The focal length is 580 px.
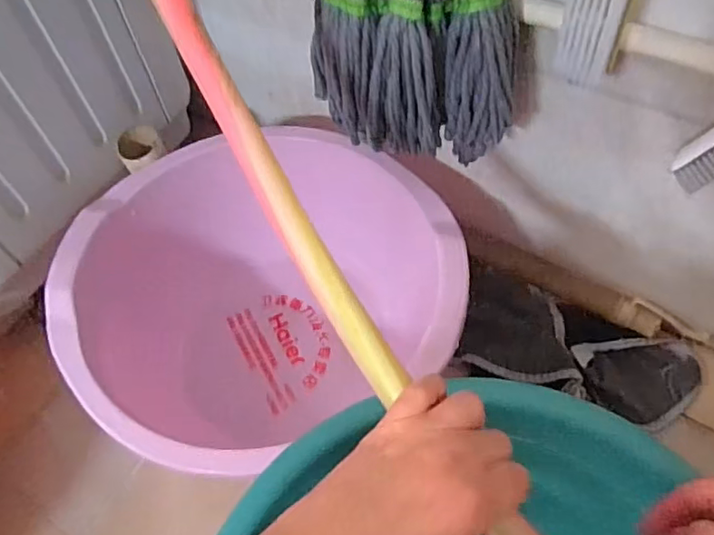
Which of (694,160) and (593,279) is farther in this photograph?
(593,279)

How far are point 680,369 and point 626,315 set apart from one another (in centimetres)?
8.3

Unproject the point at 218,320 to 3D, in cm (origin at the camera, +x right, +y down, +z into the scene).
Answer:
(-16.8, 6.4, 71.0)

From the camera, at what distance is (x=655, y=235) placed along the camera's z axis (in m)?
0.61

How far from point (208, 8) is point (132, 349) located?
0.41 metres

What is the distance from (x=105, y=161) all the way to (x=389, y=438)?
1.752ft

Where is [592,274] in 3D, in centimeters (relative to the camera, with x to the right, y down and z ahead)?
(28.1, 0.8, 69.7)

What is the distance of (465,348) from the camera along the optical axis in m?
0.69

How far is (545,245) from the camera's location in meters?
0.70

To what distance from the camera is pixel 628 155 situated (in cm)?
54.4

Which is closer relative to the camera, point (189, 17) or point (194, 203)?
point (189, 17)

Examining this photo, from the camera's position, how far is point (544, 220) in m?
0.67

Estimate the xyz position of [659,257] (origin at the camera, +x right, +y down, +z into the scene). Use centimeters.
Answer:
(32.5, -1.1, 62.9)

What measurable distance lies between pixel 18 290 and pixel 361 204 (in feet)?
1.27

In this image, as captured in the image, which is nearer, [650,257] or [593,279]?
[650,257]

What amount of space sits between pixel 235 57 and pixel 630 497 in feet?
2.15

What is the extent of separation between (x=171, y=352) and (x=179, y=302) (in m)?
0.06

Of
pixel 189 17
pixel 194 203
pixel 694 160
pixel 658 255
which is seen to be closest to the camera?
pixel 189 17

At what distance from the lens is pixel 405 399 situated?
30.0 centimetres

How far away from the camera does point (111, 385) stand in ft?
1.98

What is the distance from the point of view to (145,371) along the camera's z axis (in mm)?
639

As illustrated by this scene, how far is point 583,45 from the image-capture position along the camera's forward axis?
39.1 centimetres

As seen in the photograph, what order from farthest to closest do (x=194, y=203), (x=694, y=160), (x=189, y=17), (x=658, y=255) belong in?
(x=194, y=203) > (x=658, y=255) > (x=694, y=160) > (x=189, y=17)
